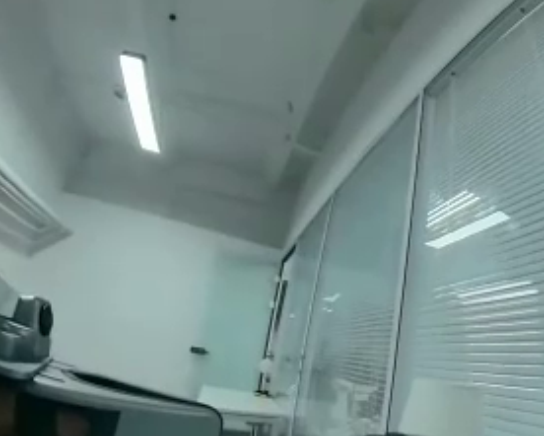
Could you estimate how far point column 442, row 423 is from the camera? 0.28 m
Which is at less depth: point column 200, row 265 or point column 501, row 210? point column 501, row 210
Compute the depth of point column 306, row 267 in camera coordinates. 2.45 m
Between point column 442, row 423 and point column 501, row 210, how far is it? 0.52 m
